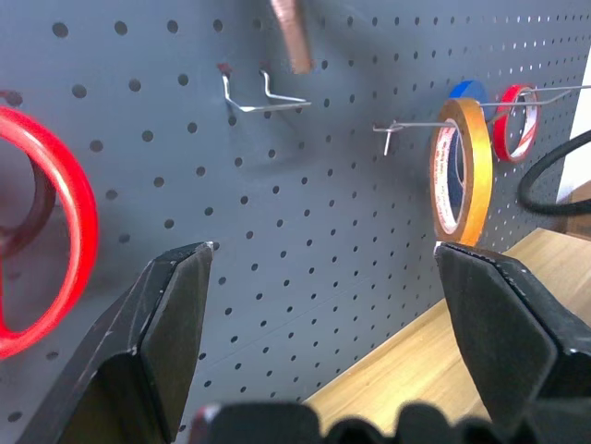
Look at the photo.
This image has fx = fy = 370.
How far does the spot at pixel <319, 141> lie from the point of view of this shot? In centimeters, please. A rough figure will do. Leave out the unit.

25

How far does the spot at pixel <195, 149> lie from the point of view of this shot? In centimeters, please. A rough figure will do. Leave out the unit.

20

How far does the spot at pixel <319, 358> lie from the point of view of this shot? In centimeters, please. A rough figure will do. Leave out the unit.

32

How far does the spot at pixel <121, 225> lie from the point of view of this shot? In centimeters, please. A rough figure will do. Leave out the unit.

19

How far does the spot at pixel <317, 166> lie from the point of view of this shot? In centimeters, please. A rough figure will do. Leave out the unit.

26

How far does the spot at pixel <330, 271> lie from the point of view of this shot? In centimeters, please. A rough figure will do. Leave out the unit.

30

